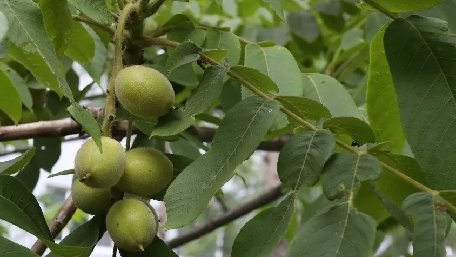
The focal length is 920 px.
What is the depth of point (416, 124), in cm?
58.0
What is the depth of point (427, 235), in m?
0.561
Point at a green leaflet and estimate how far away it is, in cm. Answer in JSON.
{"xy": [455, 111], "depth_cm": 57.8}
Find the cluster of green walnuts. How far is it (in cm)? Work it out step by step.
Pixel: (128, 168)
Edges: (116, 245), (144, 66)
Apparent size = √((144 - 116)² + (245 - 66)²) = 181 px
True size ≈ 12.6 cm
Distance from the camera = focal length × true size / apparent size = 920 × 12.6 / 181 = 64.0 cm
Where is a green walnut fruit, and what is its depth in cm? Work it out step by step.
Pixel: (144, 92)
Edges: (118, 74), (169, 110)
Apparent size = √((169 - 118)² + (110 - 74)²) = 62 px
True size ≈ 4.4 cm
Distance from the camera = focal length × true size / apparent size = 920 × 4.4 / 62 = 65.3 cm
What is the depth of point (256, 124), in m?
0.624
